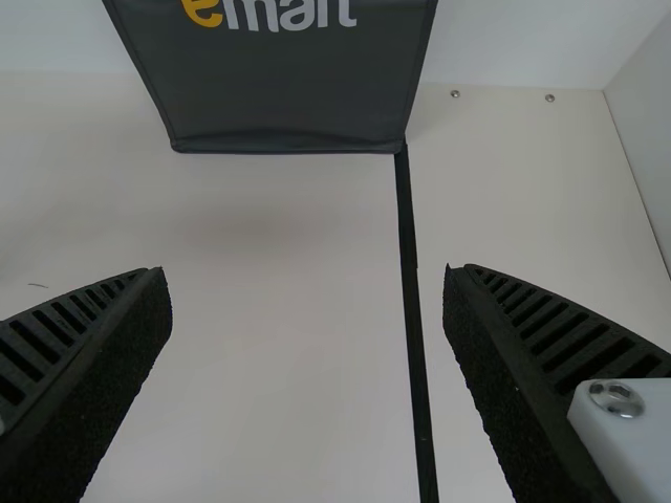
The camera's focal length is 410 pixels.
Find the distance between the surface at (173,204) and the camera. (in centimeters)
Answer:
49.2 cm
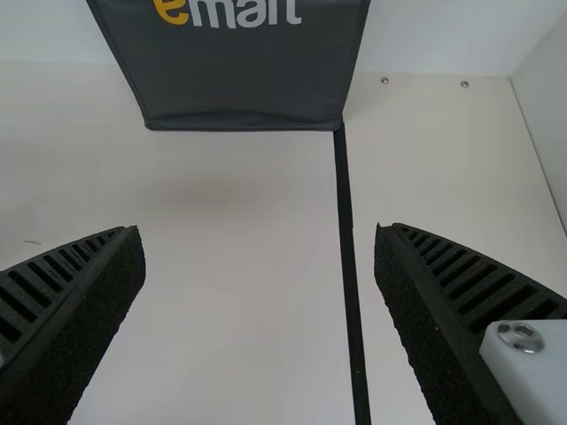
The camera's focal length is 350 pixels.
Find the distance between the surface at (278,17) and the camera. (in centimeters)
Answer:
35.7 cm
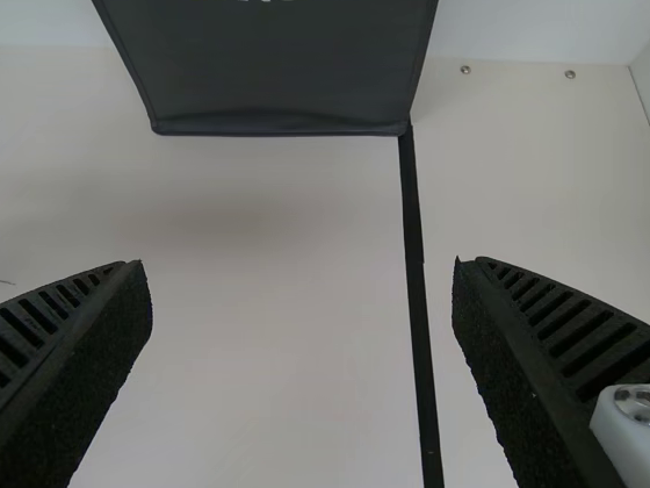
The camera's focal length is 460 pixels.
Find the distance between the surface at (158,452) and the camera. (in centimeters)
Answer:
38.8 cm
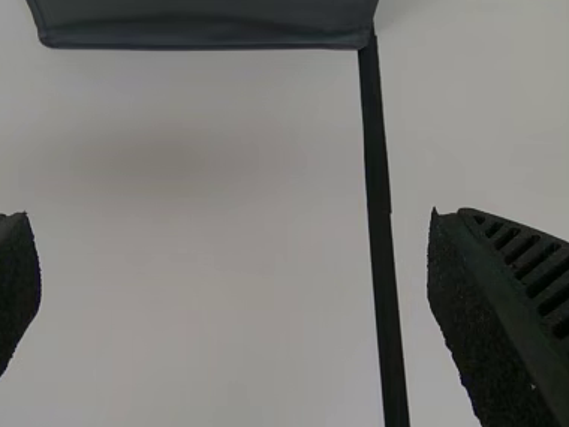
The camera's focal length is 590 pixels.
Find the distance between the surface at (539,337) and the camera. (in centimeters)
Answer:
8.0 cm
